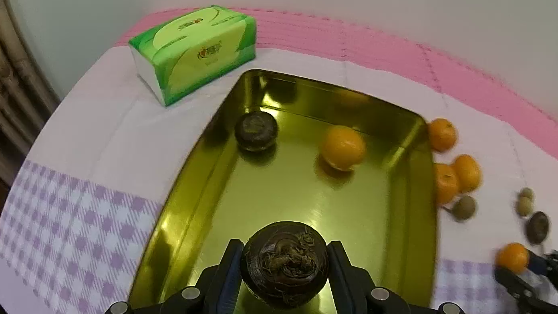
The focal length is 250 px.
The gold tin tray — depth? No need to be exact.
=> 7 in
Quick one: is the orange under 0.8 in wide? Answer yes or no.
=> no
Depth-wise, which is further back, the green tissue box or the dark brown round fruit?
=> the green tissue box
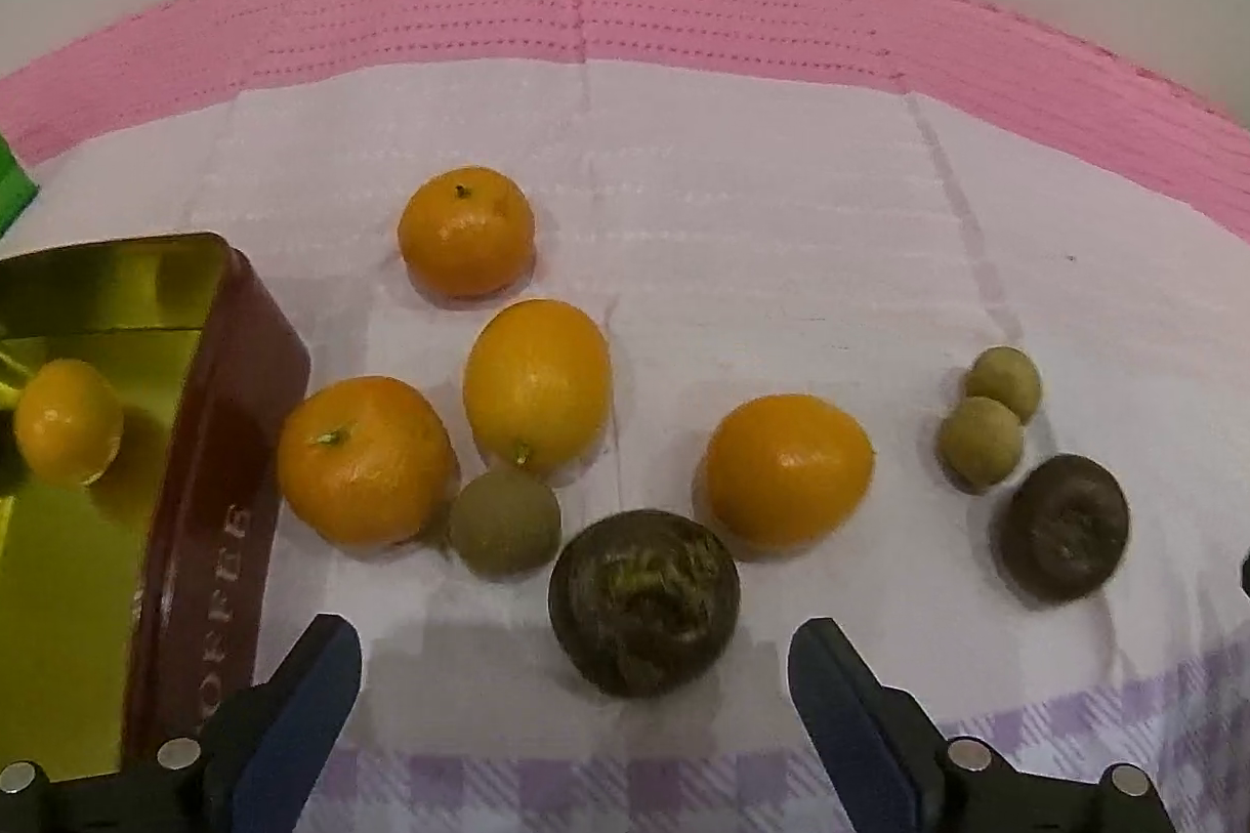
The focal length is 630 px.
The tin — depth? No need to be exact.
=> 5 in
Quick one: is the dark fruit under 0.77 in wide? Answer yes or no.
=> no
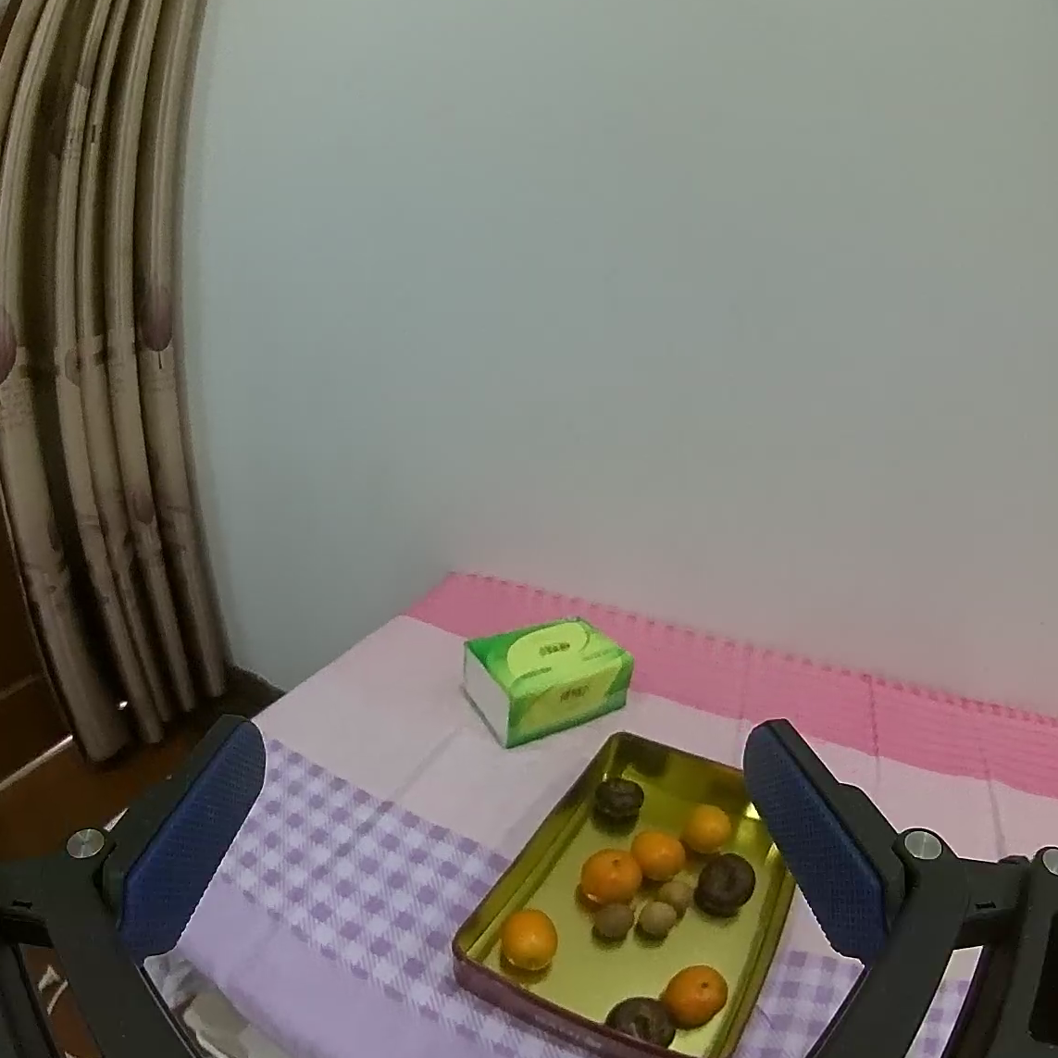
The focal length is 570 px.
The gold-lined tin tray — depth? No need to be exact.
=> 10 in
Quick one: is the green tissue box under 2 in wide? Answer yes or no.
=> no
